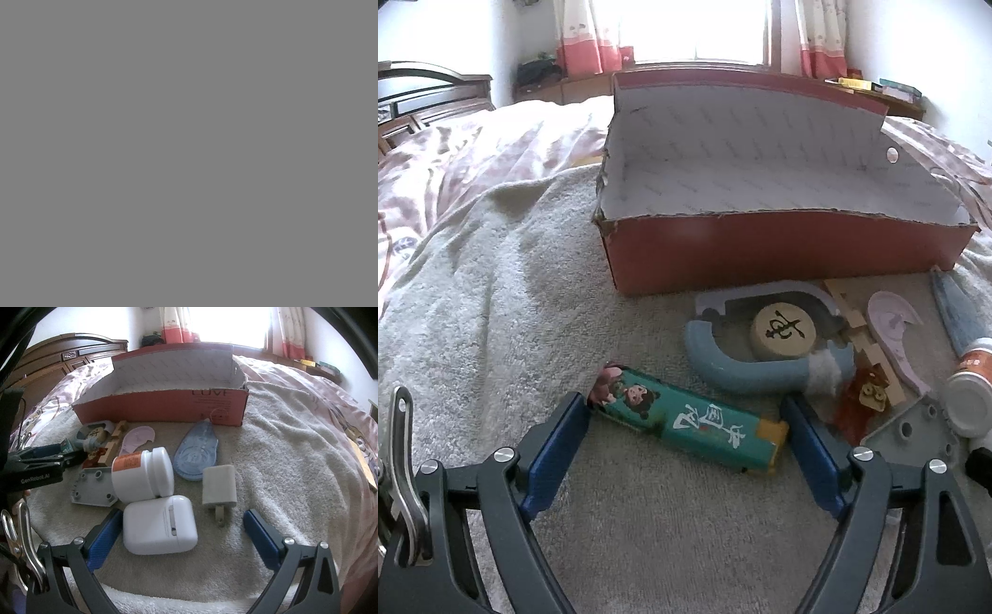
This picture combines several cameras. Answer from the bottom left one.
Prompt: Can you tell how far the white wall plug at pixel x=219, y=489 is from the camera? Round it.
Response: About 10cm from the camera.

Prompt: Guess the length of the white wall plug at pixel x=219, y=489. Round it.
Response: Probably 5cm.

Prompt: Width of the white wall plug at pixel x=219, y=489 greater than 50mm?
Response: no

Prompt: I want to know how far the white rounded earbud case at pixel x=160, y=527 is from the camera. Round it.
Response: The camera is 9cm from the white rounded earbud case at pixel x=160, y=527.

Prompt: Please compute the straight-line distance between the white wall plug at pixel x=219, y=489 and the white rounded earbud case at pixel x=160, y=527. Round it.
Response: Roughly 5cm in a straight line.

